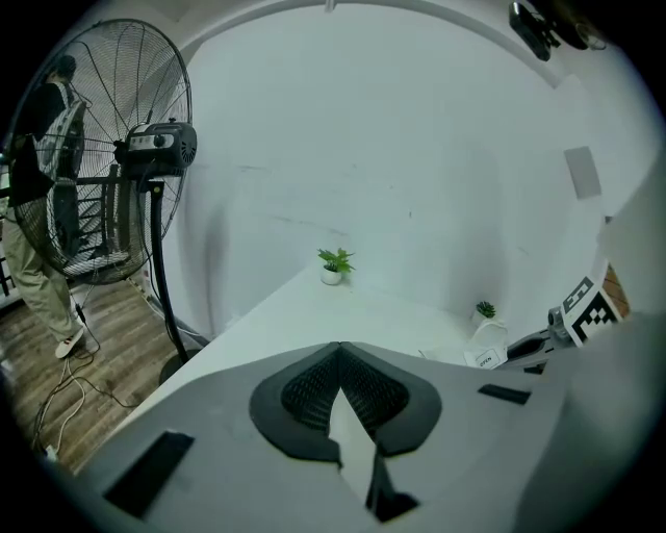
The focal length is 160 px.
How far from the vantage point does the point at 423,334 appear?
313mm

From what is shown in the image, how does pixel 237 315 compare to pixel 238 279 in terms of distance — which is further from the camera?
pixel 237 315

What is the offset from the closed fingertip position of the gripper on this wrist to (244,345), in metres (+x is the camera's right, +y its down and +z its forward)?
(-0.129, 0.051, 0.071)

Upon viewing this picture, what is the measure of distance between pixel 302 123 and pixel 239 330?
0.563 meters

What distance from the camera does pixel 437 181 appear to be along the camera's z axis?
36.4cm

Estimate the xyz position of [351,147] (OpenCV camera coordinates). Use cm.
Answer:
(4.7, -33.8, 38.0)

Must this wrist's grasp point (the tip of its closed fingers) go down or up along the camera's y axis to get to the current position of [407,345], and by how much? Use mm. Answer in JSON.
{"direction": "down", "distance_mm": 98}

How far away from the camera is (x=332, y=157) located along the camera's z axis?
397 millimetres

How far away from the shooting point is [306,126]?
0.378 metres

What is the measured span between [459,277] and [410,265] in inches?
6.81

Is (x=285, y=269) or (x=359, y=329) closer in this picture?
(x=359, y=329)

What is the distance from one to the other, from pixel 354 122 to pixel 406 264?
1.469ft

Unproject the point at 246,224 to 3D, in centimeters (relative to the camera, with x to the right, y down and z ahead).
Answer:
(-30.6, -14.8, 49.4)

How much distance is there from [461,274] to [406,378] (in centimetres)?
51.0

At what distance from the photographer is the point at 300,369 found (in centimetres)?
7.3

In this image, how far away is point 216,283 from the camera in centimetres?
59.0

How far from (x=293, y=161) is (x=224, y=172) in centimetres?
28.7

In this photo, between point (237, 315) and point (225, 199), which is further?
point (237, 315)

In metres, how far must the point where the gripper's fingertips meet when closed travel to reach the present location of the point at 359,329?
0.191

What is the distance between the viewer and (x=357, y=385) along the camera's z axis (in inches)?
3.20

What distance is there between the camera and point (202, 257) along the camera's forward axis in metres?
0.571

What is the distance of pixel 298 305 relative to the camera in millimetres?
303

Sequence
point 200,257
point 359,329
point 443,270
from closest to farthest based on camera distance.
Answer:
point 359,329, point 443,270, point 200,257

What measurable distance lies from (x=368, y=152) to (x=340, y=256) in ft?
1.002

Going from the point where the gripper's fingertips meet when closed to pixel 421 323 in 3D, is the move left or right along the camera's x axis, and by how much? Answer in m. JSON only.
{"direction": "right", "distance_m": 0.215}

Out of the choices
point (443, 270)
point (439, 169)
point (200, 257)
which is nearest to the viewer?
point (439, 169)

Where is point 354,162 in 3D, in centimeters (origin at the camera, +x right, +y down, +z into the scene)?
(5.6, -29.2, 39.2)
